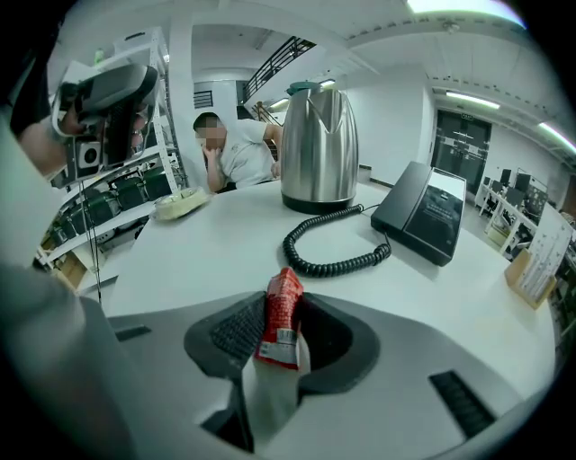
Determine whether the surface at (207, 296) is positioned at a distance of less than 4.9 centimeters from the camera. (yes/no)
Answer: No.
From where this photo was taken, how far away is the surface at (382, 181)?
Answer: 285.6 centimeters.
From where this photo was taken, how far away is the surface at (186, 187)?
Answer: 121.8 centimeters.
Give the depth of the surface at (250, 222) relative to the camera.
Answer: 22.5 centimeters.
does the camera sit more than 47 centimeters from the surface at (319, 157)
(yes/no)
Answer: No.
